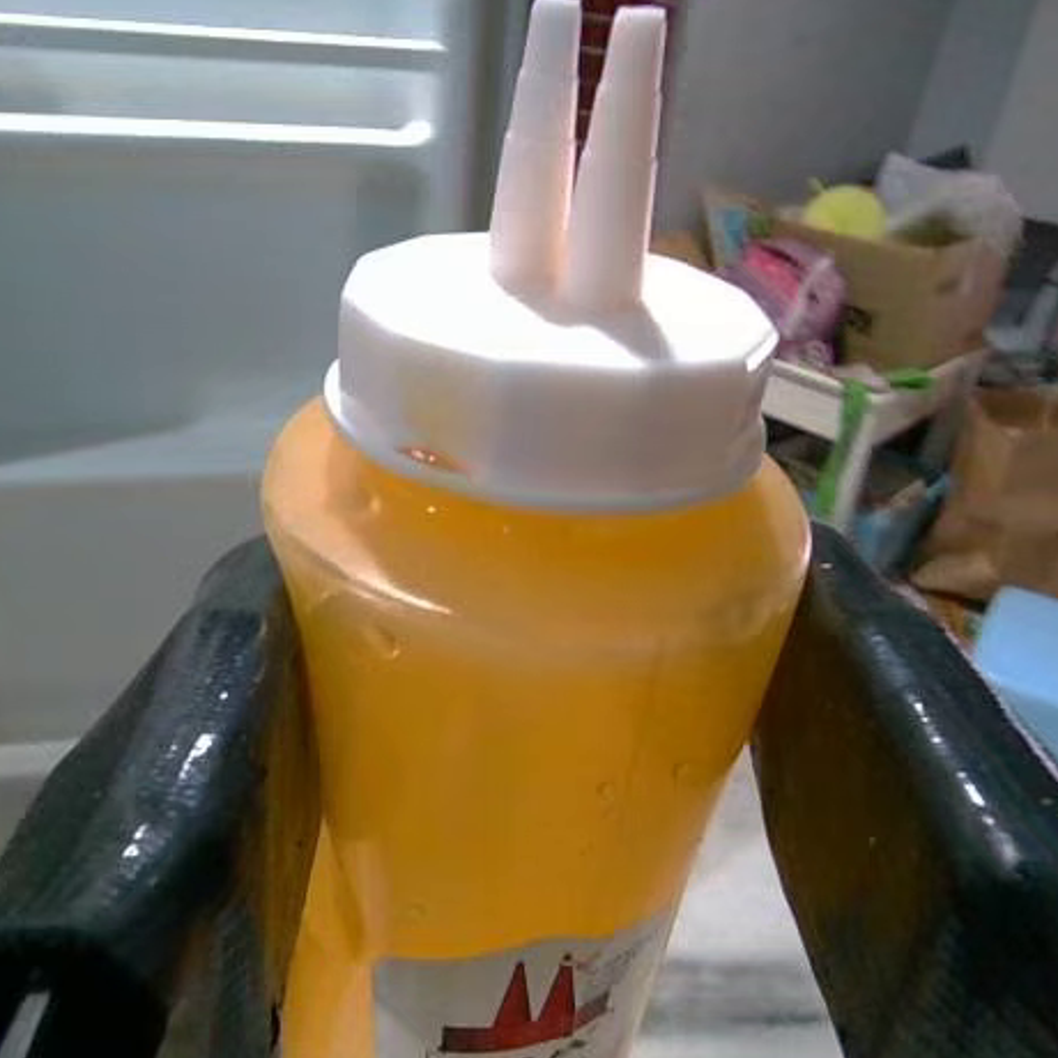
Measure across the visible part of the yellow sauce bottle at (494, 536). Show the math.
True size ≈ 4.4 cm
Opposite edges: (271, 544), (807, 527)
Apparent size = √((807 − 271)² + (544 − 527)²) = 536 px
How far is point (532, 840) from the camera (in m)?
0.077
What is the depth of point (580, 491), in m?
0.065
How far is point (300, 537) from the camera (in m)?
0.071
